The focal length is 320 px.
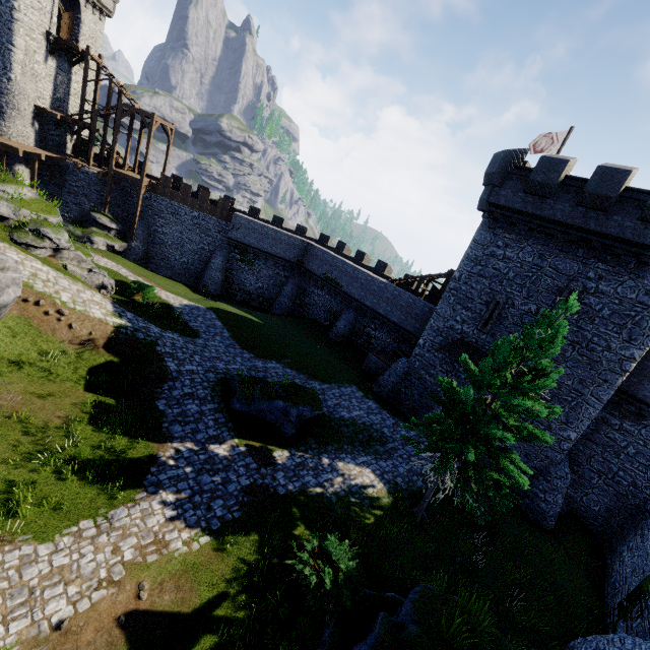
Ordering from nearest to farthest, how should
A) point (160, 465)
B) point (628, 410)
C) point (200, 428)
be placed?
point (160, 465) < point (200, 428) < point (628, 410)

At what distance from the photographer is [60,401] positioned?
12438 mm

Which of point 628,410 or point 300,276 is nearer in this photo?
point 628,410

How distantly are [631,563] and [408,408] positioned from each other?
12231mm

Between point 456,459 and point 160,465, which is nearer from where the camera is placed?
point 160,465

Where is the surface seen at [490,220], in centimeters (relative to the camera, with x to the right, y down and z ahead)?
(981, -619, 1931)

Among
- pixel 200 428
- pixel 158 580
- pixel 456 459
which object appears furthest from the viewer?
pixel 200 428

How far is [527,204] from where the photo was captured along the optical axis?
1761 centimetres

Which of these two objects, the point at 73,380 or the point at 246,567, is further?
the point at 73,380

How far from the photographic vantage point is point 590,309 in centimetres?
1622

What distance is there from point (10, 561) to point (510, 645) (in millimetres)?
12892

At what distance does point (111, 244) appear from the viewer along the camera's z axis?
32219 millimetres

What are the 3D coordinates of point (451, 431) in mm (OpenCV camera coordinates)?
(4435, 3722, 11398)

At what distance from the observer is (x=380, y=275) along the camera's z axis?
107ft

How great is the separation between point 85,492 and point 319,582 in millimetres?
7711

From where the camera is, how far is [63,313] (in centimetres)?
1409

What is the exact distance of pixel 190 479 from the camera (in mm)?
11750

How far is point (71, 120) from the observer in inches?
1230

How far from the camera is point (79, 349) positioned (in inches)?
559

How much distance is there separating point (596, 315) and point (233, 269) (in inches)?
1216

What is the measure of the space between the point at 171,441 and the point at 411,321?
19.1 meters

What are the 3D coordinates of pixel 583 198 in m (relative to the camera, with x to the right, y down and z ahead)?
(12.51, -6.12, 15.73)

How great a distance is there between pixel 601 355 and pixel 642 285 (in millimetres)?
3614
